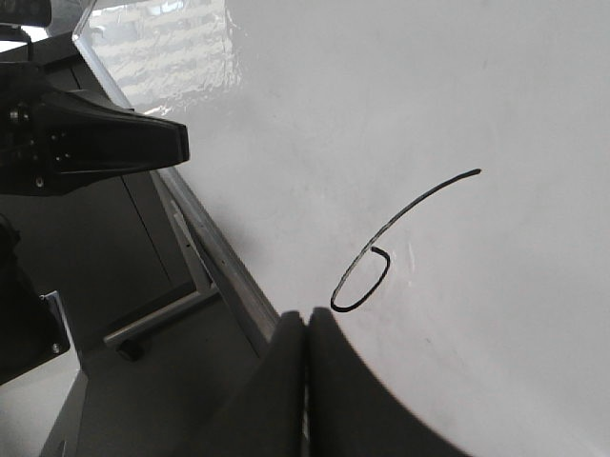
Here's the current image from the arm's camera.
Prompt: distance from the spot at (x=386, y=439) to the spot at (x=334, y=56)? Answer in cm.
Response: About 34.4 cm.

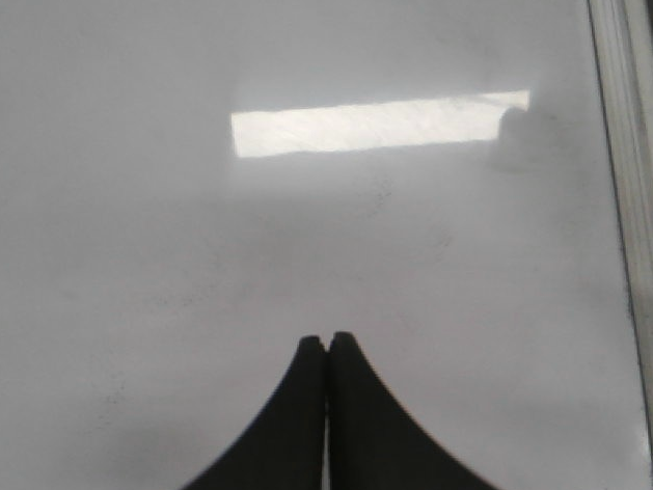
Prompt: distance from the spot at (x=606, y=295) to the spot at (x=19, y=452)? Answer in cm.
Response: About 20.0 cm.

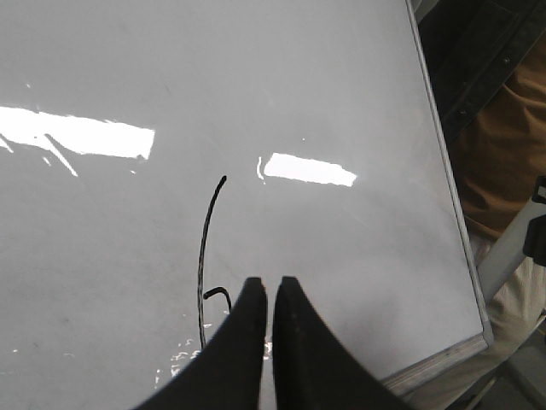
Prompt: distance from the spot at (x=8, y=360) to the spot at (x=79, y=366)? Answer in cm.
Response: About 3.0 cm.

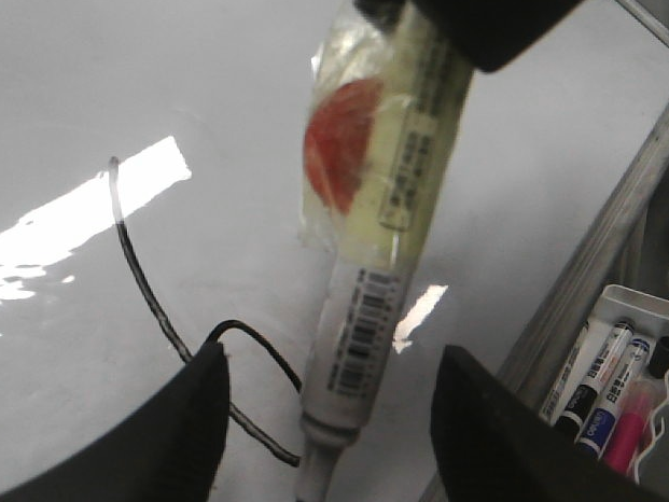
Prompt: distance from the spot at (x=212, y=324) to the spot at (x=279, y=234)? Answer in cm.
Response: About 4.7 cm.

